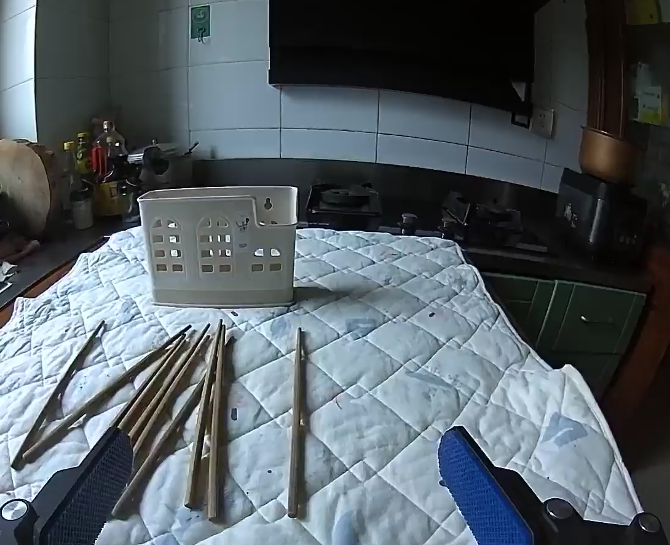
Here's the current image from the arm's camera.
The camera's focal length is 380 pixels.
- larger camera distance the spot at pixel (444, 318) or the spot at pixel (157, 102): the spot at pixel (157, 102)
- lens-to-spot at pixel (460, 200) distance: 110.0 cm
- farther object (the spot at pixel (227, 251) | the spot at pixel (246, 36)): the spot at pixel (246, 36)
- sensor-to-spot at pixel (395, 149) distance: 125.7 cm
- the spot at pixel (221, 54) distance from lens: 111.7 cm
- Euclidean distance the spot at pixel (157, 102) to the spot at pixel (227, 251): 107.0 cm
